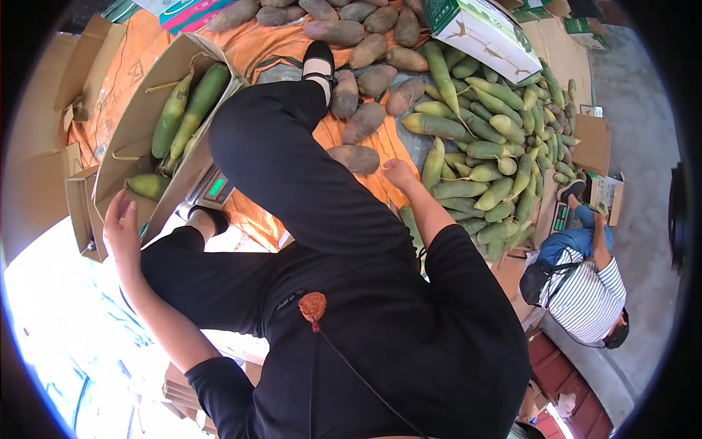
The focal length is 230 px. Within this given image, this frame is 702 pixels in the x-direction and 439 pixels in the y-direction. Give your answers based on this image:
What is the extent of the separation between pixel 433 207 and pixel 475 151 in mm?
334

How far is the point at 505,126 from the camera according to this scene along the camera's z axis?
50.6 cm

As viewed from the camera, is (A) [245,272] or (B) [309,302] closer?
(B) [309,302]

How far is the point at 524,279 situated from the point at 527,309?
1.21 meters

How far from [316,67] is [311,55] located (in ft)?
0.20

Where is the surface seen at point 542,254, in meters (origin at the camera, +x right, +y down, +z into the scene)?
(0.891, 0.163, 0.708)

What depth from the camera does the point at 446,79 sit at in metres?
0.53

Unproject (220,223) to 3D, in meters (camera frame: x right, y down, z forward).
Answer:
(-0.376, 0.015, 0.607)

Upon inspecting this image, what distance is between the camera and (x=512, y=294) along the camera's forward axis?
116.0cm

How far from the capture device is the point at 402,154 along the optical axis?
671mm

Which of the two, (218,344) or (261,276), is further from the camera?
(218,344)

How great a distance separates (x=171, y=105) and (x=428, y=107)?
0.68m

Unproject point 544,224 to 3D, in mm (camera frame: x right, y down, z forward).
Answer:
(1293, 38, 1018)

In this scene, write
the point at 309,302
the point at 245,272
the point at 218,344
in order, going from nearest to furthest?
1. the point at 309,302
2. the point at 245,272
3. the point at 218,344

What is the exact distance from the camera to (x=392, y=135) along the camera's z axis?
0.65 m

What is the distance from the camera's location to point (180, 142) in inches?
14.42

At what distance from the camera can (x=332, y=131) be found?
62.0 centimetres

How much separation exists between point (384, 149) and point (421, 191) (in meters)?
0.27

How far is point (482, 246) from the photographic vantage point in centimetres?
79.7

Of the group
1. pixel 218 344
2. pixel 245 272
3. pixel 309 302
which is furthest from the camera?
pixel 218 344

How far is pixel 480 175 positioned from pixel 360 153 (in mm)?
396

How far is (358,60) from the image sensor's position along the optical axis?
0.50m
